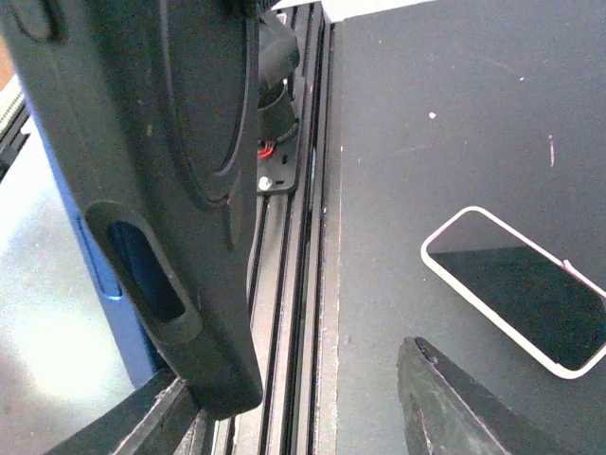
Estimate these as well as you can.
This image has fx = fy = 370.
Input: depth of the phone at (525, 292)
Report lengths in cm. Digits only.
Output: 30.0
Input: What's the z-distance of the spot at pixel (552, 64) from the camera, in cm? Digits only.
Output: 43.1
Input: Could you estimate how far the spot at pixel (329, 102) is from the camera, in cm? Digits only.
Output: 49.7
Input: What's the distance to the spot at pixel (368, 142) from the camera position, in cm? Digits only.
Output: 44.1
